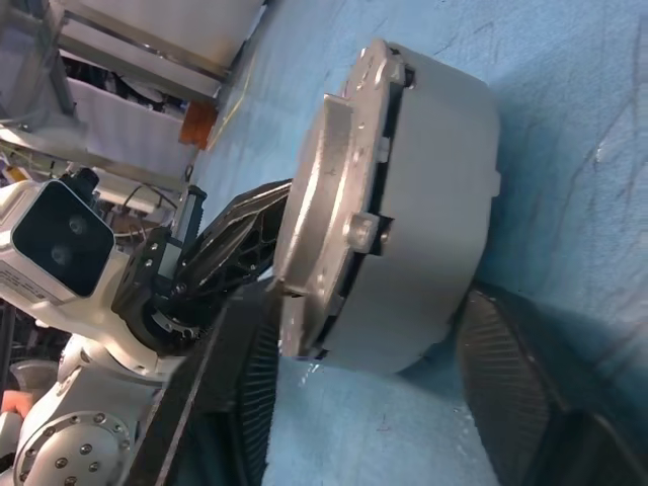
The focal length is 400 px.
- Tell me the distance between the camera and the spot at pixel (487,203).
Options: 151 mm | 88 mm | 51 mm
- 88 mm
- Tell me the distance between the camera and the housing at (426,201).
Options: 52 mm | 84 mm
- 84 mm
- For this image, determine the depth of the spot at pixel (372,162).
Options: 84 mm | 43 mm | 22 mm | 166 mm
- 84 mm
